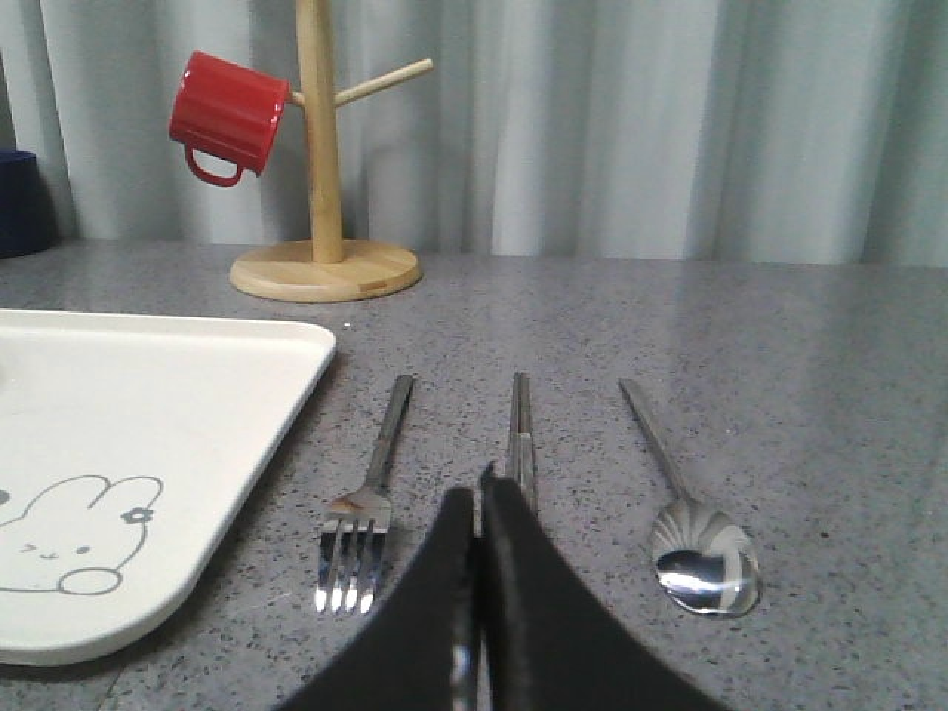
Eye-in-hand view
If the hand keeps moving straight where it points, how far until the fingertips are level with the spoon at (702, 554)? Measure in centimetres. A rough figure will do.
12 centimetres.
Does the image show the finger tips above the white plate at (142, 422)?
No.
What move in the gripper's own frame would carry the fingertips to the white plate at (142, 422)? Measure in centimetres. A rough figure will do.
Left: 16 centimetres / down: 9 centimetres / forward: 22 centimetres.
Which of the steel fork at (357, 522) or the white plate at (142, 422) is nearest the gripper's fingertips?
The steel fork.
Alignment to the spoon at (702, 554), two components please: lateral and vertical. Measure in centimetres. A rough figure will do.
Right: 8 centimetres / down: 9 centimetres.
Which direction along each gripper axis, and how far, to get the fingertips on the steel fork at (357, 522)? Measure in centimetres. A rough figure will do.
Left: 4 centimetres / down: 8 centimetres / forward: 12 centimetres.
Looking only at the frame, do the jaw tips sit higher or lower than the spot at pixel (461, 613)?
Higher.
